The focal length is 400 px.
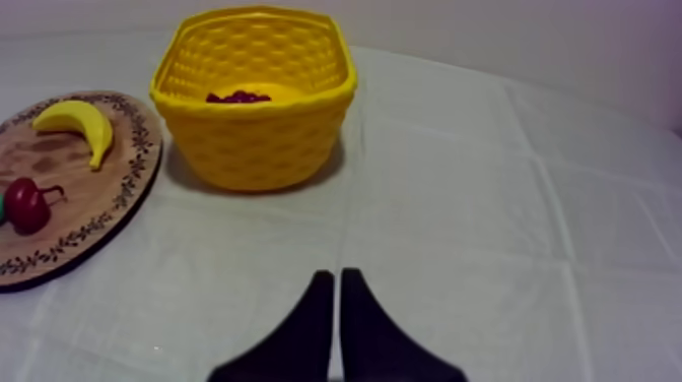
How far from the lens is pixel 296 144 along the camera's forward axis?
1.059 feet

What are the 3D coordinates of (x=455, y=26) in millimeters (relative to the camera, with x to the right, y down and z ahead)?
(166, -265, 575)

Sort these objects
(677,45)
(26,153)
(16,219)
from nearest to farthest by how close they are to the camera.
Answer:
(16,219) < (26,153) < (677,45)

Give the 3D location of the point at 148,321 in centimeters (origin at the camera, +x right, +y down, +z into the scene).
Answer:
(-15.1, 9.6, 25.5)

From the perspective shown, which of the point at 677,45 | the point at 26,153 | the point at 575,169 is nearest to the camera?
the point at 26,153

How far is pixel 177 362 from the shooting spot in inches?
9.37

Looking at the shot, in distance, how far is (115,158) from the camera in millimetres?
365

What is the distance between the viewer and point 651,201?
1.443ft

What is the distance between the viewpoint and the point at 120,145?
37.8 cm

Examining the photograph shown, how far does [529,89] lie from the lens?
59.9 cm

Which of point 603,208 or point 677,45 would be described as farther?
point 677,45

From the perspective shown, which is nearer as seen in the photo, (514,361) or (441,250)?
(514,361)

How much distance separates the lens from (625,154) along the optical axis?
1.681ft

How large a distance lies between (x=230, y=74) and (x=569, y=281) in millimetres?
447

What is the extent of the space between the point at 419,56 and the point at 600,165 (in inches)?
13.07

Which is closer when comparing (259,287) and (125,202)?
(259,287)

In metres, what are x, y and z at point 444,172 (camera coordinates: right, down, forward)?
(0.100, -0.022, 0.418)

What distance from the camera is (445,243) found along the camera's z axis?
1.140 ft

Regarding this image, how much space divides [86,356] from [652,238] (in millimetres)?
597

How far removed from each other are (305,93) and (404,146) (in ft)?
0.451

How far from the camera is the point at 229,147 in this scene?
30.5 cm

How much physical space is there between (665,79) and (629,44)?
125 millimetres
